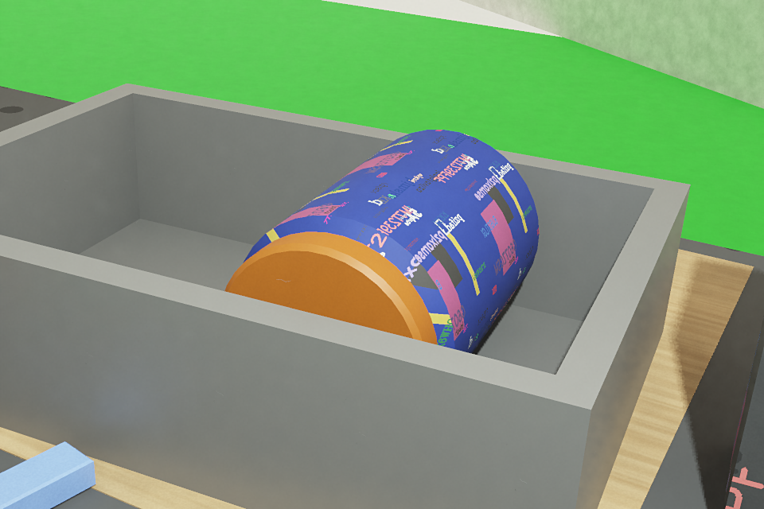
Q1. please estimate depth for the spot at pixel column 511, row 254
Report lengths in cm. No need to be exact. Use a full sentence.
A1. The camera sees the spot at pixel column 511, row 254 at a depth of 42 cm.

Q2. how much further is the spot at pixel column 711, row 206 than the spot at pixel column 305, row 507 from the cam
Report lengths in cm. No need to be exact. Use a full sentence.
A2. The extra depth of the spot at pixel column 711, row 206 over the spot at pixel column 305, row 507 is 270 cm.

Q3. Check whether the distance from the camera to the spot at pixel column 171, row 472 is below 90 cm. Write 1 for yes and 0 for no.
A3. 1

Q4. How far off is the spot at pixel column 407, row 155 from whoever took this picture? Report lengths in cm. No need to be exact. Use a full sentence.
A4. In camera coordinates, the spot at pixel column 407, row 155 has a depth of 42 cm.

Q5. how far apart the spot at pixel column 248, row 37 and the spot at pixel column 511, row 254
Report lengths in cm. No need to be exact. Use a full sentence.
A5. The 3D distance between the spot at pixel column 248, row 37 and the spot at pixel column 511, row 254 comes to 442 cm.

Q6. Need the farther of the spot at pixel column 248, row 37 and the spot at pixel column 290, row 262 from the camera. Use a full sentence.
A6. From the camera's viewpoint, the farther of the spot at pixel column 248, row 37 and the spot at pixel column 290, row 262 is the spot at pixel column 248, row 37.

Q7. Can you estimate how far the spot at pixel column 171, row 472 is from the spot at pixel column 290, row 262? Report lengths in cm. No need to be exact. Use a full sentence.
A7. The vector from the spot at pixel column 290, row 262 to the spot at pixel column 171, row 472 has a length of 9 cm.

